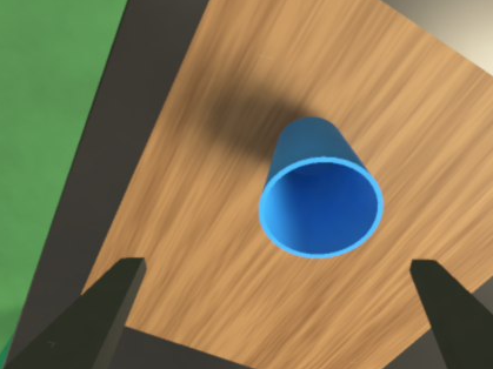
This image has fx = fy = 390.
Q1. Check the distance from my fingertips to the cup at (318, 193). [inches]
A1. 6.7 inches

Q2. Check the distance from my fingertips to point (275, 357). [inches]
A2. 14.1 inches

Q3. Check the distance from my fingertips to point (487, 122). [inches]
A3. 9.3 inches

